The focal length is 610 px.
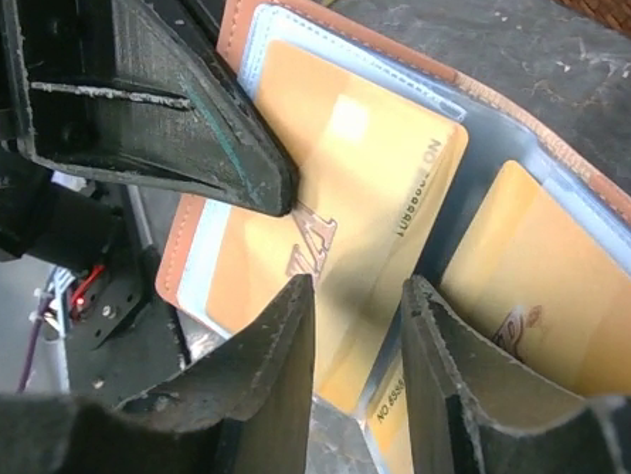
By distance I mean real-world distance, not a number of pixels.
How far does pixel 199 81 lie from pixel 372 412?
9.3 centimetres

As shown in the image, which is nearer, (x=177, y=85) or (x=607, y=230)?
(x=607, y=230)

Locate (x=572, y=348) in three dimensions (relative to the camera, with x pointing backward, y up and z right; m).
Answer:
(-0.113, -0.021, 0.049)

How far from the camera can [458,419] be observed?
0.066 m

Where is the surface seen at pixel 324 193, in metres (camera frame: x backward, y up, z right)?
(-0.148, 0.010, 0.002)

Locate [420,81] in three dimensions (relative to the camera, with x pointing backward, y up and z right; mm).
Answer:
(-130, 33, 23)

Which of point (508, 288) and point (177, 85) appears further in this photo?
point (177, 85)

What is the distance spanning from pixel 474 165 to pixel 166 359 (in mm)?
347

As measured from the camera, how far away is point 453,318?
110mm

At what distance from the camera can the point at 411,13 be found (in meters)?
0.400

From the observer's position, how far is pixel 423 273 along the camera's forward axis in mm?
140

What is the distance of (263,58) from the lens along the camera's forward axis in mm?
148

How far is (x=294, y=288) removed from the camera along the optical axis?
0.131 metres

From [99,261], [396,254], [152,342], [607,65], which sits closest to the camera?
[396,254]

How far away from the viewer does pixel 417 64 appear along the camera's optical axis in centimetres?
13.5

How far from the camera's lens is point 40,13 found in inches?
6.52

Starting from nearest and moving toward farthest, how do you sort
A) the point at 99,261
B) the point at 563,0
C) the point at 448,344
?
1. the point at 448,344
2. the point at 563,0
3. the point at 99,261

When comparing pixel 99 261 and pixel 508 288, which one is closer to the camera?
pixel 508 288

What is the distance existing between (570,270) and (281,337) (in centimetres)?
5.5

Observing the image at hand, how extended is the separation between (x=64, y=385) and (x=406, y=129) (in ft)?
1.499

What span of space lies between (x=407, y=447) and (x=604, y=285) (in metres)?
0.063

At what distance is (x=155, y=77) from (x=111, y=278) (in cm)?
37.3

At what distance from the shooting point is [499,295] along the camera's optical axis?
0.405 feet
